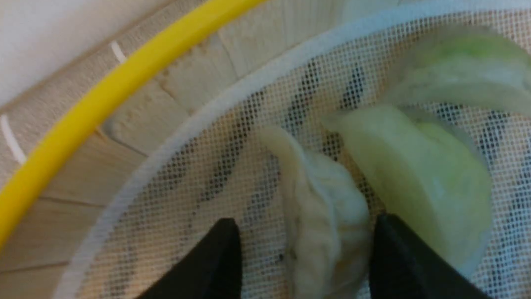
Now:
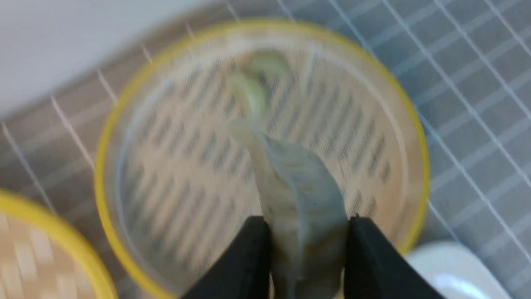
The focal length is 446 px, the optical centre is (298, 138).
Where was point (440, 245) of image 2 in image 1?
out of view
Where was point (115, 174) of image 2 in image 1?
out of view
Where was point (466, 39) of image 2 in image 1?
out of view
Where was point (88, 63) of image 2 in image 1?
out of view
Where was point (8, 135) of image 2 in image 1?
out of view
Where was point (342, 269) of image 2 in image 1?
on the gripper
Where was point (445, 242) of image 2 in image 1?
out of view
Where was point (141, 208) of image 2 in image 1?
out of view
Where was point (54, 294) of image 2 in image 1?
out of view
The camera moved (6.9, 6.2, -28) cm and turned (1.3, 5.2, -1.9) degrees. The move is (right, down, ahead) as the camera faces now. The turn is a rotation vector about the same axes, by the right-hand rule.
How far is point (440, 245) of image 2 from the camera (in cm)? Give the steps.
Match in image 1: out of view, so can't triangulate
Depth by eye ≈ 39.2 cm
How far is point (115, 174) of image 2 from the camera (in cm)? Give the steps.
Match in image 1: out of view, so can't triangulate
Depth by eye ≈ 35.3 cm
